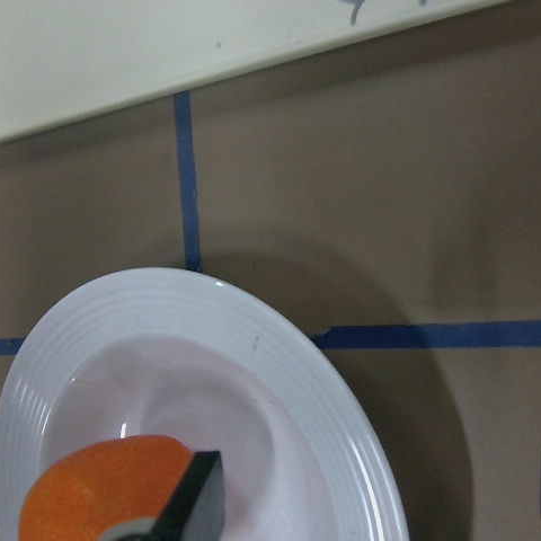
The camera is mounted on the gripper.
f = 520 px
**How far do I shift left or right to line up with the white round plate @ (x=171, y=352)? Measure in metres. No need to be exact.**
Left by 0.09 metres.

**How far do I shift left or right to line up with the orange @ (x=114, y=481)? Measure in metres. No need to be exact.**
Left by 0.10 metres.

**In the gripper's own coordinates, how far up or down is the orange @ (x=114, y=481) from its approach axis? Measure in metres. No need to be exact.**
Down by 0.03 metres.

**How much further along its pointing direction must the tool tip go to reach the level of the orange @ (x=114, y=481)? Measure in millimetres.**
43 millimetres.

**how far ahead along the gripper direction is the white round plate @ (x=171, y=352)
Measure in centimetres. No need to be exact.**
8 centimetres.

